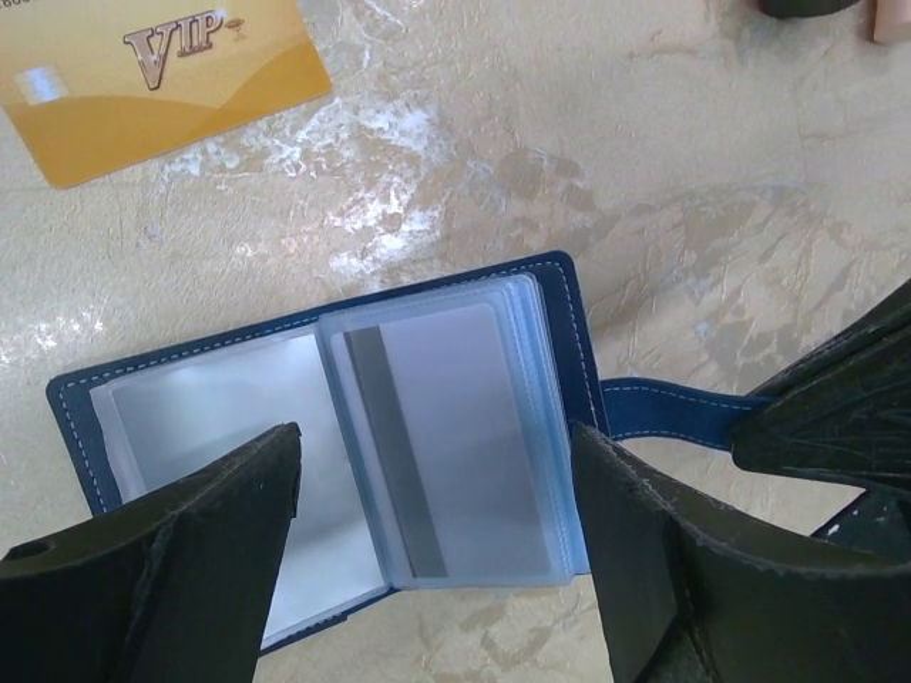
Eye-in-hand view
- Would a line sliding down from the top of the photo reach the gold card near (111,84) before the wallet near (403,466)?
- yes
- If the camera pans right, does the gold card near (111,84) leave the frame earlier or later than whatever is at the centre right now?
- earlier
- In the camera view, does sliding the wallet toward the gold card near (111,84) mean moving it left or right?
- left
